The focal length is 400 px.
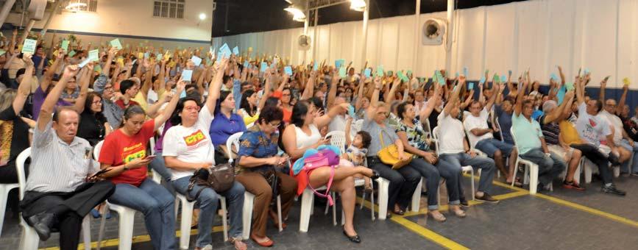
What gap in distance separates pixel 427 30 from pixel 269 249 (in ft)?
27.5

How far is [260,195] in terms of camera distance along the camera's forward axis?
3193 mm

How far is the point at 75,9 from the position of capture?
552 inches

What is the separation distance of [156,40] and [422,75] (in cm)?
1063

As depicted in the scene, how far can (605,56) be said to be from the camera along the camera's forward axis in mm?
8594

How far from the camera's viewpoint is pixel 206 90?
6.12m

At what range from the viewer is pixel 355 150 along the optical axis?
3.99m

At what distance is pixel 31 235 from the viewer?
2.36m

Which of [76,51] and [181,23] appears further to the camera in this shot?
[181,23]

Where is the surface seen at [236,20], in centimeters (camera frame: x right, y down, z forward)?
(-353, -449, 1695)

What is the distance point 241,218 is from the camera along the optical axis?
315cm

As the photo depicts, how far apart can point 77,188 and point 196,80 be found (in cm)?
406

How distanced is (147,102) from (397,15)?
29.7 feet

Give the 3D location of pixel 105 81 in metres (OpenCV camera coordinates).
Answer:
(-2.44, -0.49, 4.54)

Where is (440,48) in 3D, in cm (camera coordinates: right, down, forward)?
(351, -220, 1146)

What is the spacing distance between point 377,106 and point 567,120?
371cm

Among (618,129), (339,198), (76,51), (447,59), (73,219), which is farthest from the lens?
(447,59)

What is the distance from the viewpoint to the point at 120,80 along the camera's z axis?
593 centimetres

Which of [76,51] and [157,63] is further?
[76,51]

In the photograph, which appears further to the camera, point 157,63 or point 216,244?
point 157,63

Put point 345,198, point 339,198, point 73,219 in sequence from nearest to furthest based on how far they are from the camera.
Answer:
point 73,219
point 345,198
point 339,198

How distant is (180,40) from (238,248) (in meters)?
14.9

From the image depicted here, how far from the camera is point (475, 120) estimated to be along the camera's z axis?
5676mm
